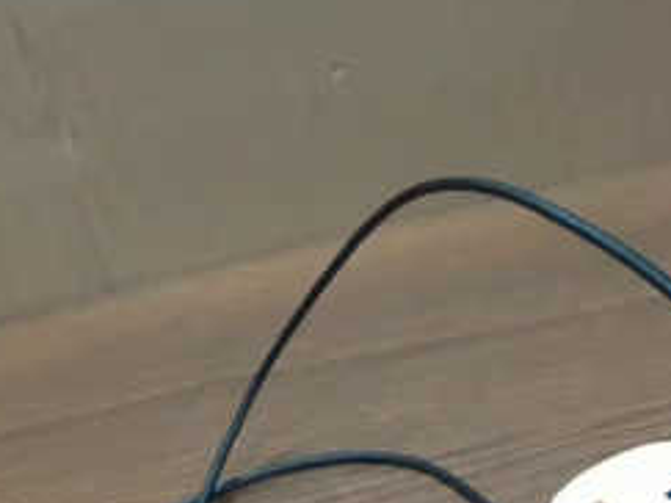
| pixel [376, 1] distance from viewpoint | 579 millimeters |
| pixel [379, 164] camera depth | 621 millimeters |
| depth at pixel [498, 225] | 595 millimeters |
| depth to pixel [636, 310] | 469 millimeters |
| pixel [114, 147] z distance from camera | 608 millimeters |
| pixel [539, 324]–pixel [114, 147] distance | 308 millimeters |
